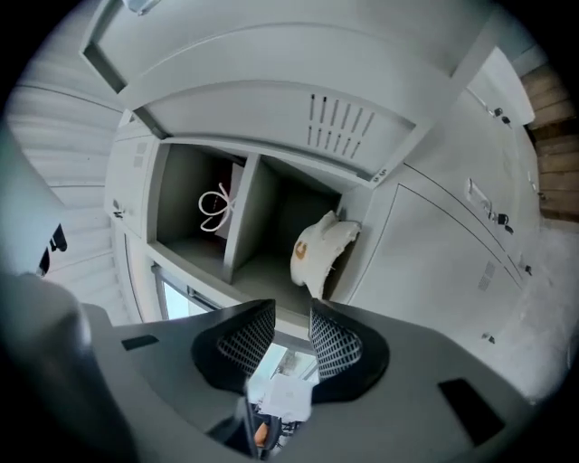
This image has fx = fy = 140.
how far behind the spot at pixel (274,126), depth-wise, is the spot at pixel (291,237)?
Around 41.5 cm deeper.
what is distance of the spot at pixel (272,293) to the camera
Somewhere near 26.4 cm.
which is deeper the spot at pixel (210,157) or the spot at pixel (347,118)
Looks like the spot at pixel (210,157).
Could you check if the spot at pixel (291,121) is closer to the camera than 20 cm?
Yes.
If I'm looking through this camera, how far away is the spot at pixel (369,301)?
Somewhere near 17.5 cm.
If you stretched a string from the spot at pixel (347,118) straight to the spot at pixel (369,301), how long would it be?
Roughly 23.1 cm.
Estimate how far the spot at pixel (210,157) lies from the spot at pixel (291,121) in the physical scene.
Around 36.2 cm.
